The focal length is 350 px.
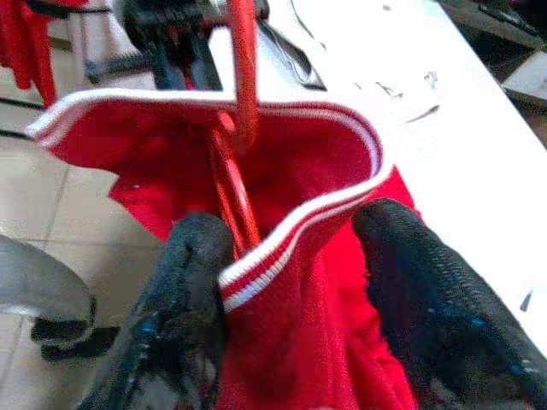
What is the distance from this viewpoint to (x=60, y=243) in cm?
89.6

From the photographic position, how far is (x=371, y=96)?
1.748 ft

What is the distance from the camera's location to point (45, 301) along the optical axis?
0.466 meters

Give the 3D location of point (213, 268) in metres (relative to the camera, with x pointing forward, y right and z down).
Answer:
(0.071, -0.013, 0.014)

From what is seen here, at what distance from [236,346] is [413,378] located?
4.0cm

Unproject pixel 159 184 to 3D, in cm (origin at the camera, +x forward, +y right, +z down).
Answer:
(16.2, -5.5, -0.8)

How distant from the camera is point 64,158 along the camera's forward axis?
133mm

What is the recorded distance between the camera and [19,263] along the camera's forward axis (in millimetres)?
413

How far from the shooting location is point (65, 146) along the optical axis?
0.127 metres

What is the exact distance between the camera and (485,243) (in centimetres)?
45.9

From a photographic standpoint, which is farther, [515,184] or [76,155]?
[515,184]

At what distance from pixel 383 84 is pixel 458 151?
0.169m

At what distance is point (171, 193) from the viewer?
164 mm

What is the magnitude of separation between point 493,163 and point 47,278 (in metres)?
0.712

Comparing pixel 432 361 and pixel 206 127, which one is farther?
pixel 206 127

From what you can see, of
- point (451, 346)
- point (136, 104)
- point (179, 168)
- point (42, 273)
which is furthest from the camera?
point (42, 273)

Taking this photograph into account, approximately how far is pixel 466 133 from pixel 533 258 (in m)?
0.242

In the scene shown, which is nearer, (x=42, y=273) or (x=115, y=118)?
(x=115, y=118)

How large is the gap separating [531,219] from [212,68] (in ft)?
1.804

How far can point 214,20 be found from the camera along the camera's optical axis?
0.657 ft

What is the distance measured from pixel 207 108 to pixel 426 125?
1.839ft

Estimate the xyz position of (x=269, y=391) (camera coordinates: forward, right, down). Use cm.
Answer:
(9.8, -0.2, 5.5)

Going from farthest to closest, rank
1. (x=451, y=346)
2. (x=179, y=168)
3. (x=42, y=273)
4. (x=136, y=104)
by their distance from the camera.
(x=42, y=273), (x=179, y=168), (x=136, y=104), (x=451, y=346)
